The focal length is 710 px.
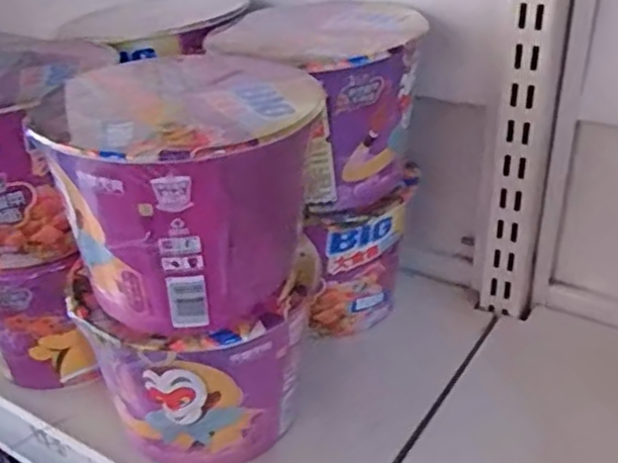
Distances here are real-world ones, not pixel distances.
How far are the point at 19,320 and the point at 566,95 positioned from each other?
0.384 meters

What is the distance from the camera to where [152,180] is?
310 mm

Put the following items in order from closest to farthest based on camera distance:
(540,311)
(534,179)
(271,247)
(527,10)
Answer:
(271,247), (527,10), (534,179), (540,311)

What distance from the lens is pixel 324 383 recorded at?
0.480 meters

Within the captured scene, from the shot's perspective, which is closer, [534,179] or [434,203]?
[534,179]

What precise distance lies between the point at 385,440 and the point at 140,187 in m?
0.229

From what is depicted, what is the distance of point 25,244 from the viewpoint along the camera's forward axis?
42.8cm

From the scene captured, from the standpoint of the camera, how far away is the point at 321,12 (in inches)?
21.19

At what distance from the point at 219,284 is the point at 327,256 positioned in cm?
14.3

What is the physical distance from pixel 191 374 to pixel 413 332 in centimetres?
20.9

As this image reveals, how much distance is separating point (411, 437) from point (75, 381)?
0.233 meters

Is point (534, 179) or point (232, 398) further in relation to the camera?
point (534, 179)

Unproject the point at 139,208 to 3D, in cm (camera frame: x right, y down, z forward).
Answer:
(-7.7, -1.0, 32.0)

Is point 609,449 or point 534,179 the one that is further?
point 534,179

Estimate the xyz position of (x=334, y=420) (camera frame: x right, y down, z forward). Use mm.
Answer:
(16, 120, 455)

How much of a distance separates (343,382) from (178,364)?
149 mm

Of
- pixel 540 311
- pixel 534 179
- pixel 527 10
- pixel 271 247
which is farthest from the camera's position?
pixel 540 311

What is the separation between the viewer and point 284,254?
374 mm

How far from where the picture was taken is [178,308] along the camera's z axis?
35.9 centimetres

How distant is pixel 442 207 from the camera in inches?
22.94

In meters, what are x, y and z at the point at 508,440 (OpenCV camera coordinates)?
(0.124, 0.130, 0.451)

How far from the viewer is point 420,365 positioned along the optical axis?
1.638ft

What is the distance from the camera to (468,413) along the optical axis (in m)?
0.464
